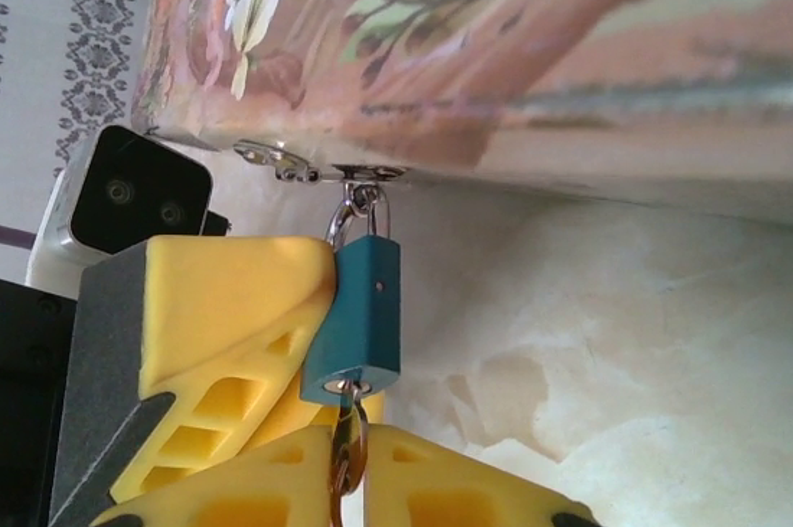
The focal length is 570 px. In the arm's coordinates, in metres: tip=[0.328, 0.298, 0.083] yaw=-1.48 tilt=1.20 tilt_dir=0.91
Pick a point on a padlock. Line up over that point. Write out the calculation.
Padlock: pixel (364, 304)
Where the gripper would land: (627, 431)
Offset right in the picture ≈ 0.002 m
Offset up in the picture ≈ 0.025 m
Picture right, in the arm's axes = (cos(yaw), sin(yaw)) = (cos(-1.48), sin(-1.48)) = (0.091, -0.996)
Picture up, in the arm's axes = (-sin(yaw), cos(yaw)) = (0.996, 0.091)
Move = offset right × picture right + offset up × picture up = 0.002 × (0.091, -0.996) + 0.025 × (0.996, 0.091) = (0.025, 0.000) m
Target = tip + move = (0.328, 0.298) + (0.025, 0.000) = (0.353, 0.298) m
Distance to move = √(0.025² + 0.000²) = 0.025 m
Lined up before the move (within 0.02 m)? 0.025 ≥ 0.02, so no
